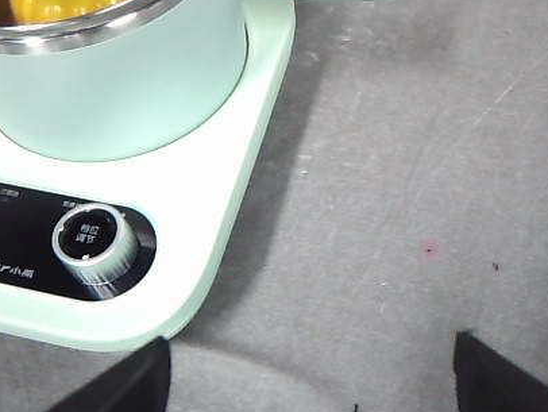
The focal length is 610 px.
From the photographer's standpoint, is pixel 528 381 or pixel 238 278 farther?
pixel 238 278

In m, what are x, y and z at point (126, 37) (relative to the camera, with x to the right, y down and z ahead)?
(-0.062, -0.071, 0.263)

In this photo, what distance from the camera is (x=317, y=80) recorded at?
420 millimetres

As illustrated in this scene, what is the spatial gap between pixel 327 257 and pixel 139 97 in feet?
0.447

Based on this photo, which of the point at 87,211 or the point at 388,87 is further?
the point at 388,87

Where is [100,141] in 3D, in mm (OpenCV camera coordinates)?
(-87, -33, 313)

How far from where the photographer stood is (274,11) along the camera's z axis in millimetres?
375

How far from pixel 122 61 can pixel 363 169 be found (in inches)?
6.60

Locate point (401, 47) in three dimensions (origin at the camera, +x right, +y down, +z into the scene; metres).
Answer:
(0.091, -0.113, 0.430)

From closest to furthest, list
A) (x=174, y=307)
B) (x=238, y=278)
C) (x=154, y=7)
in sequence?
(x=154, y=7), (x=174, y=307), (x=238, y=278)

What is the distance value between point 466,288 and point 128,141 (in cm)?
19.8

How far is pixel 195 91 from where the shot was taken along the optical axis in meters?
0.314

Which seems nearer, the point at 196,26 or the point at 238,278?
the point at 196,26

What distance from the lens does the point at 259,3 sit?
37.9 cm

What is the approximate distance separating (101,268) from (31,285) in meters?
0.039

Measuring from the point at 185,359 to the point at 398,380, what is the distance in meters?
0.112

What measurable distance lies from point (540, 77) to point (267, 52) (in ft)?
0.621

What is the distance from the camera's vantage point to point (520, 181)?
0.365m

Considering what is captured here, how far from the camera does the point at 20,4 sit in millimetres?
325

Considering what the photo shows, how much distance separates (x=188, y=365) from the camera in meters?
0.324

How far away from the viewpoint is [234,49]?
33.1 centimetres

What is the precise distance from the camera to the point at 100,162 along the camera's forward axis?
32.7 cm

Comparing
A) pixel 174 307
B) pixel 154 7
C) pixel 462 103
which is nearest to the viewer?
pixel 154 7
